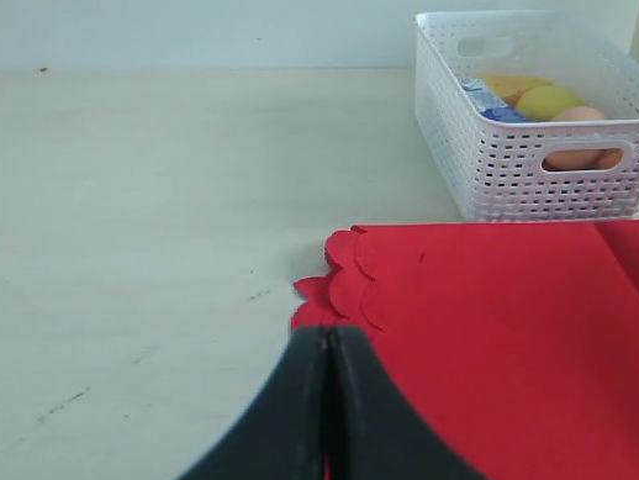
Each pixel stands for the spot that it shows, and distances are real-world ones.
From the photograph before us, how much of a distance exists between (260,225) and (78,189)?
0.151 m

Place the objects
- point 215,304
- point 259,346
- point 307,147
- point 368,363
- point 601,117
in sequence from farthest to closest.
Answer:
1. point 307,147
2. point 601,117
3. point 215,304
4. point 259,346
5. point 368,363

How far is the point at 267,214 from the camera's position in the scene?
0.445m

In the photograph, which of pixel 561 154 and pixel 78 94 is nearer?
pixel 561 154

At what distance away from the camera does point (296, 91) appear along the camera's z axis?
0.610m

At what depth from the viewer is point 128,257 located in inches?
16.07

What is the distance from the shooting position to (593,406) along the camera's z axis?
311 mm

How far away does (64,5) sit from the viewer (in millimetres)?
605

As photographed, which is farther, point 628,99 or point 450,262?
point 628,99

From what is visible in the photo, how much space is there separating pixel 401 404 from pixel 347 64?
23.95 inches

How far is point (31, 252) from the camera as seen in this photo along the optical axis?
412 millimetres

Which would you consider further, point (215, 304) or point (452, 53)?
point (452, 53)

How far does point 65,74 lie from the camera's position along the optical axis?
0.639 meters

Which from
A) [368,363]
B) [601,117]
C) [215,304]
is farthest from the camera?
[601,117]

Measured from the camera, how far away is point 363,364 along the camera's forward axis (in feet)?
0.326

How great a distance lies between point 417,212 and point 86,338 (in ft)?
0.779

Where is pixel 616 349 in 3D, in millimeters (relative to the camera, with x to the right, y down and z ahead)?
(162, 60, 338)

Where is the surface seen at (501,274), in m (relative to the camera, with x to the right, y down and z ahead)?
(0.113, 0.021, 0.380)

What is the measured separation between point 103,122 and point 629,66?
44.3cm

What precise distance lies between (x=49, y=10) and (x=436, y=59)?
398 mm

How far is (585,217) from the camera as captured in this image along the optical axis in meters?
0.428

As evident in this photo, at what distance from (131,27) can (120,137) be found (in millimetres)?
157

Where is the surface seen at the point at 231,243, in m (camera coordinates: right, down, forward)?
(-0.061, 0.002, 0.418)
